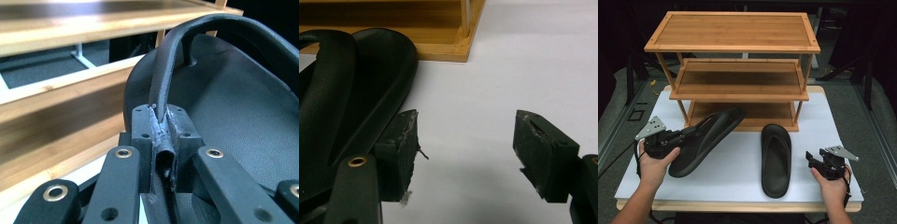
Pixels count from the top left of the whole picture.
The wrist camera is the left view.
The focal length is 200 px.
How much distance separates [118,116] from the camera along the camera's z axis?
386 mm

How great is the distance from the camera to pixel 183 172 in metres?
0.080

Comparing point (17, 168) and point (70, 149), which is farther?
point (70, 149)

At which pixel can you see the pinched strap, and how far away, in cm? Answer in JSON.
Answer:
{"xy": [164, 84], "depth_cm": 12.0}

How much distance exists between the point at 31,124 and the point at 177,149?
334 millimetres

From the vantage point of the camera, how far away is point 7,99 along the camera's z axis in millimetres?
375

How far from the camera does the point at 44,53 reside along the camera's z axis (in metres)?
2.061

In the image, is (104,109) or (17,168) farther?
(104,109)

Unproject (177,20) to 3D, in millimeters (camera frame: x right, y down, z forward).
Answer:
(37, -121, 267)

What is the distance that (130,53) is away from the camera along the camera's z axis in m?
1.718

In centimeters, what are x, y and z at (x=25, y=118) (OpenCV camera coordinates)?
(-21.7, 1.2, 34.4)

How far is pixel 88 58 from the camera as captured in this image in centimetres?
206.4

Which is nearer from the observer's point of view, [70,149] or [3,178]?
[3,178]

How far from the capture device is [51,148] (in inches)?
11.90

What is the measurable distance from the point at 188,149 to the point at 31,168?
0.269 meters

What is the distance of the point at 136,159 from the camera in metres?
0.068

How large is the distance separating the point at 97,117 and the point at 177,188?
0.313m

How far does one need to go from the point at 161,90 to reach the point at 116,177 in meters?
0.066
